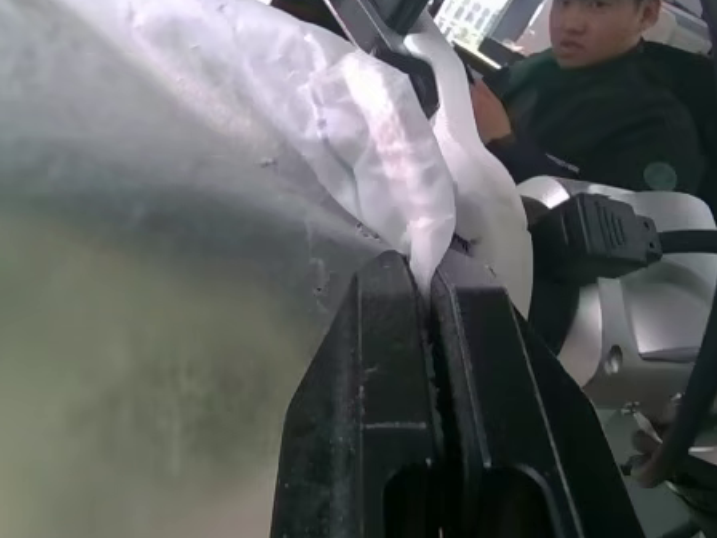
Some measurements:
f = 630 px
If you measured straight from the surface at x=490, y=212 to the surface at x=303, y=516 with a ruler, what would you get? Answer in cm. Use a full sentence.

Going straight from the surface at x=490, y=212 to the surface at x=303, y=516 covers 5.8 centimetres.

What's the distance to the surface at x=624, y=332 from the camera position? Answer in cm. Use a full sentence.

Along the camera's viewing axis, the surface at x=624, y=332 is 17.1 centimetres out.

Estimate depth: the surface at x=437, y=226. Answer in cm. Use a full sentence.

The camera is separated from the surface at x=437, y=226 by 9.2 centimetres.

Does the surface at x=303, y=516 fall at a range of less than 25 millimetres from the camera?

no

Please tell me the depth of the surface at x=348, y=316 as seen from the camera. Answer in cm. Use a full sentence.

The range from the camera to the surface at x=348, y=316 is 8.0 centimetres.

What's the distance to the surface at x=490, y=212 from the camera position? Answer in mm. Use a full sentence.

The camera sees the surface at x=490, y=212 at a depth of 102 millimetres.

